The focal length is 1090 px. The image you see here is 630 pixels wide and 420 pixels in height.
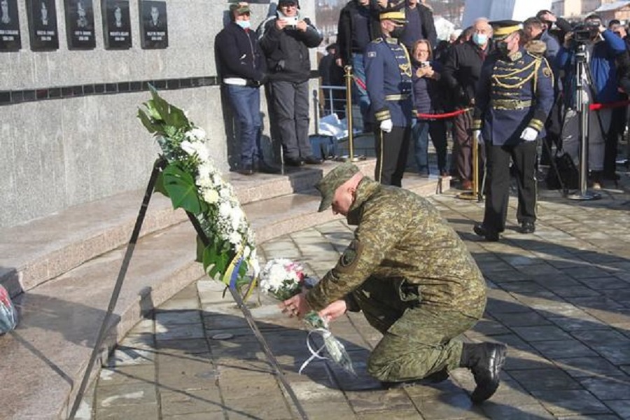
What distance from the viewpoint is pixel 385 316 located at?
6039 millimetres

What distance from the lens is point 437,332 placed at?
5.68 meters

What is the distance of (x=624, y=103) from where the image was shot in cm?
1295

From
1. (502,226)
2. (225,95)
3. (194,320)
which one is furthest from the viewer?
(225,95)

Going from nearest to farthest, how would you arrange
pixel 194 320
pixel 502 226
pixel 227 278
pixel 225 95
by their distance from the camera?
pixel 227 278
pixel 194 320
pixel 502 226
pixel 225 95

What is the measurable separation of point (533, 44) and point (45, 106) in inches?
175

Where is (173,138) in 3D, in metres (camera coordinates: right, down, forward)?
(-0.68, -0.34, 5.20)

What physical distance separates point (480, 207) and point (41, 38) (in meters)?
5.09

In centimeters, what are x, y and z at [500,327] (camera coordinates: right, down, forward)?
(121, 77, 707)

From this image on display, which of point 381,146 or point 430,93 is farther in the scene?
point 430,93

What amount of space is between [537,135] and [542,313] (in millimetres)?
2753

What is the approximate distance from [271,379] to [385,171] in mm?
5097

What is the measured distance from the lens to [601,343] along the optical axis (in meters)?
6.68

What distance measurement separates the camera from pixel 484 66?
998cm

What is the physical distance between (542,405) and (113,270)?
3.54m

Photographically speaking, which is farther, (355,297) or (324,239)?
(324,239)

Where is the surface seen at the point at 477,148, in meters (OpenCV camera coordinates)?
(1.80, -0.68, 12.12)

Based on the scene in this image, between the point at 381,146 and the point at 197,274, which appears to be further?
the point at 381,146

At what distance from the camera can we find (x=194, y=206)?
5188 mm

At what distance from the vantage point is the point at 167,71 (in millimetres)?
11055

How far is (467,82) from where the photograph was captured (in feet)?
41.4

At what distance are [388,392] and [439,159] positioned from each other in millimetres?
7624

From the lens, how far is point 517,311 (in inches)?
294
